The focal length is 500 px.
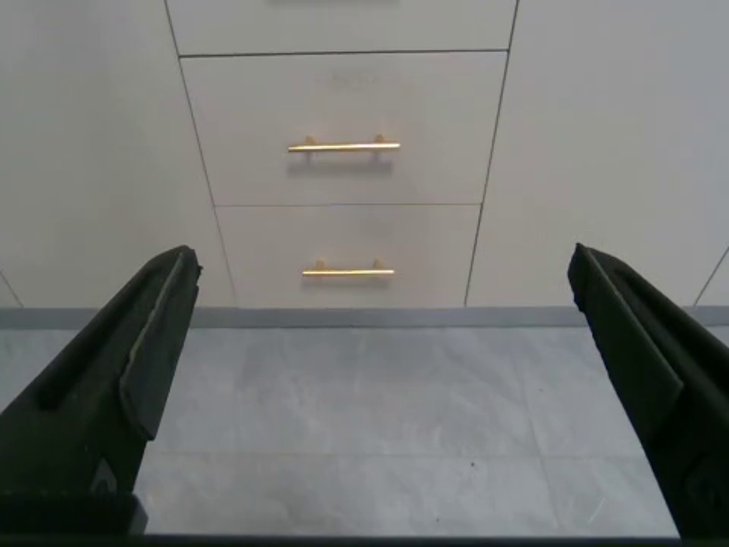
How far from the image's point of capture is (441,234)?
83.5 centimetres

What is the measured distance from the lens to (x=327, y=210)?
800 mm

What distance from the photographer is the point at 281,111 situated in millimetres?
686

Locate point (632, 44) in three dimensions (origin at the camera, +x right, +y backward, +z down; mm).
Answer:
(340, -634, -291)

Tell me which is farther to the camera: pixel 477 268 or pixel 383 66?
pixel 477 268

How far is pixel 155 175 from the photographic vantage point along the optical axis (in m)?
0.755

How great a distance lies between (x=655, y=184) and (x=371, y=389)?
1.848 feet

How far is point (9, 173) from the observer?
0.753m

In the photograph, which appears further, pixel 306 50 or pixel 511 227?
pixel 511 227

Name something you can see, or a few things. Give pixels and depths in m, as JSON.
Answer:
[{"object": "drawers", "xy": [345, 129], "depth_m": 0.705}]

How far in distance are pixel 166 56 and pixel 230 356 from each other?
1.738ft

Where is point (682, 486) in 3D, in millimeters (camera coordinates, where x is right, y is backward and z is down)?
(52, -83, 35)

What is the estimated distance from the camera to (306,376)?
2.963 ft

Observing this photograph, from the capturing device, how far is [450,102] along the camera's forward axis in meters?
0.679

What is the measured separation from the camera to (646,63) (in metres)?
0.649

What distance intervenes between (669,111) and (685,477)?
751 mm

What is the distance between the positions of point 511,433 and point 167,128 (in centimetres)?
71.8
